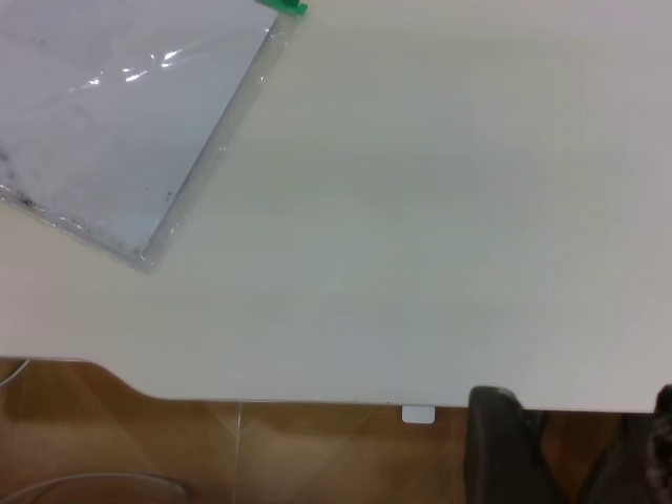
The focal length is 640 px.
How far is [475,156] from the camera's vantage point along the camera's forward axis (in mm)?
467

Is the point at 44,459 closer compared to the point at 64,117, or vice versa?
the point at 64,117

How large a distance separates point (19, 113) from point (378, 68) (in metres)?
0.265

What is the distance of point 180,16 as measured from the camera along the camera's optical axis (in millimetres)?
487

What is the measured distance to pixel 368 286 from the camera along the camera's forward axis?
446mm

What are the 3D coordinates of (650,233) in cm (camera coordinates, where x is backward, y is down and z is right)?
(-45.8, -1.7, 22.7)

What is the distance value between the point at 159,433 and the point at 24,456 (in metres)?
0.248

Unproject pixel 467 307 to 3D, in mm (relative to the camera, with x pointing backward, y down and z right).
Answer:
(-446, 35, 96)

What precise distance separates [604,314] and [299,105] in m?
0.263

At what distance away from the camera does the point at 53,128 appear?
18.35 inches

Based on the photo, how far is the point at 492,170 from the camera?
0.465 metres

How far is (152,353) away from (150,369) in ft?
0.035

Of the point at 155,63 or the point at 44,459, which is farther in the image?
the point at 44,459

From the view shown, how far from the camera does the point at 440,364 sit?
1.431ft

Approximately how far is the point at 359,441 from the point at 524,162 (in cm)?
84.2

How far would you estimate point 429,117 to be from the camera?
0.475 metres

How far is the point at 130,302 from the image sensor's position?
1.445ft

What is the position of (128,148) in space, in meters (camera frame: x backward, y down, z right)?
(-0.464, -0.079, -0.145)

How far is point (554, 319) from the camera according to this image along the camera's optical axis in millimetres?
445

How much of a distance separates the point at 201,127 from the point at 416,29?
0.590 feet
